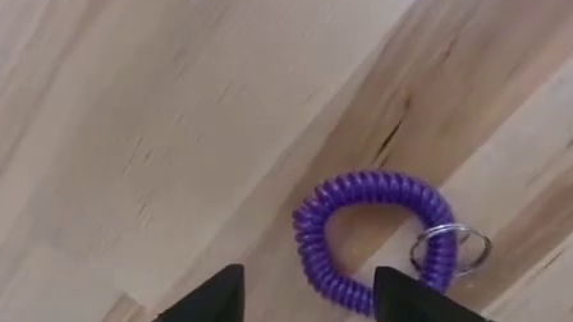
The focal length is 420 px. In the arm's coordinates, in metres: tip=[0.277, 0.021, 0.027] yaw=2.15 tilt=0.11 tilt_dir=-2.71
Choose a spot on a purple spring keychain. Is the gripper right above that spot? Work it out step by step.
Purple spring keychain: pixel (368, 187)
Spot straight below the gripper: (311, 263)
Error right in the image ≈ 0.017 m
Error up in the image ≈ 0.024 m
Image right, in the arm's axes = (cos(yaw), sin(yaw)) = (cos(2.15), sin(2.15)) = (-0.547, 0.837)
Image up, in the arm's axes = (-sin(yaw), cos(yaw)) = (-0.837, -0.547)
Move = error right × image right + error up × image up = 0.017 × (-0.547, 0.837) + 0.024 × (-0.837, -0.547) = (-0.029, 0.001) m
New position = tip + move = (0.277, 0.021) + (-0.029, 0.001) = (0.248, 0.022) m
Length of the move = √((-0.029)² + 0.001²) = 0.029 m
Lined up (within 0.02 m)? 0.029 ≥ 0.02, so no
